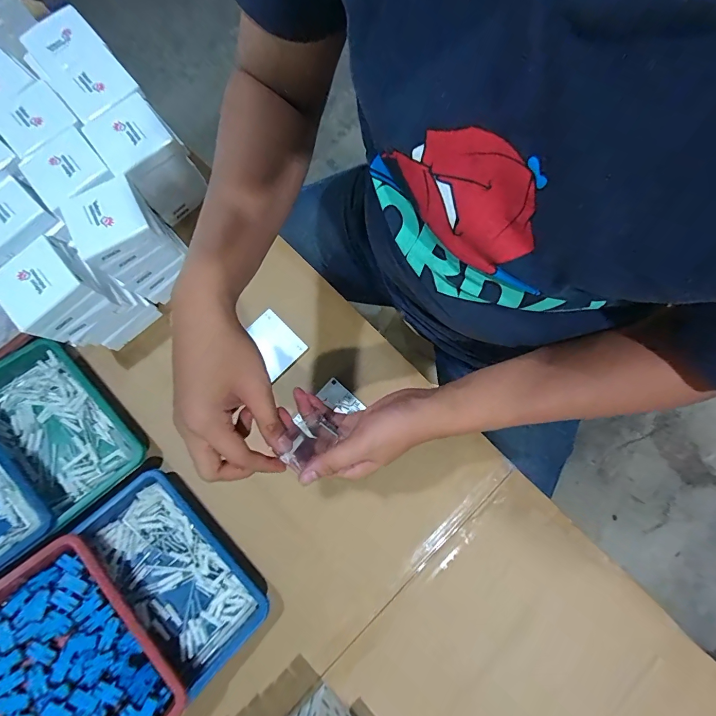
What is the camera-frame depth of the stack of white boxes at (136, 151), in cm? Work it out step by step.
Edge pixels: (107, 110), (193, 210)
Real span parallel to the image plane ≈ 18.8 cm
Apparent span = √((193 − 107)² + (210 − 110)²) = 132 px
Focal length ≈ 380 px
Distance from the camera = focal length × real span ÷ apparent span = 380 × 18.8 ÷ 132 = 54.1 cm
